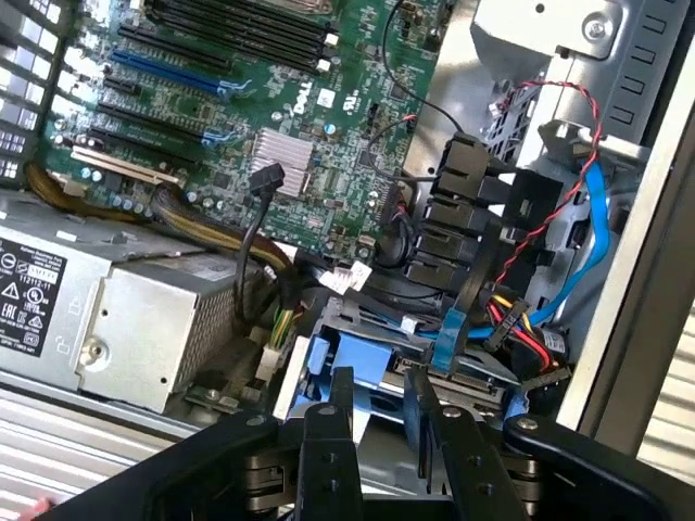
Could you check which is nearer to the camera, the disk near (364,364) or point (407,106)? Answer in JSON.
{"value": "disk near (364,364)"}
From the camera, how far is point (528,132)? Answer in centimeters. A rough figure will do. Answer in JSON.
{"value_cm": 27}
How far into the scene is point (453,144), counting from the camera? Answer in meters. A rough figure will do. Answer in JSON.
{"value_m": 0.27}
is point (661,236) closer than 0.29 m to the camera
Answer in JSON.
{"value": true}
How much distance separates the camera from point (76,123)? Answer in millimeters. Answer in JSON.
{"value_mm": 344}
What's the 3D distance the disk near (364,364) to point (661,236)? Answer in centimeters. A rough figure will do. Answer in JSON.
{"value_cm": 16}
